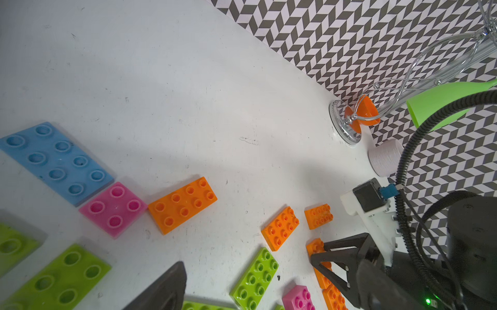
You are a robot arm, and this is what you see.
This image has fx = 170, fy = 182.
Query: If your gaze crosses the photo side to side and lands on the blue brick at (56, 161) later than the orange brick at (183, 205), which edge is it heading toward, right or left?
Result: left
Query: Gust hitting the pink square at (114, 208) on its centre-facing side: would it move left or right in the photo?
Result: left
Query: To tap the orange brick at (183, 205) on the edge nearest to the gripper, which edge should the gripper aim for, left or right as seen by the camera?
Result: right
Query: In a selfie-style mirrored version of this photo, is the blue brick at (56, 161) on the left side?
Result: no
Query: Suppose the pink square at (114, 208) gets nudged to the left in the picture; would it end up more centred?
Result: no
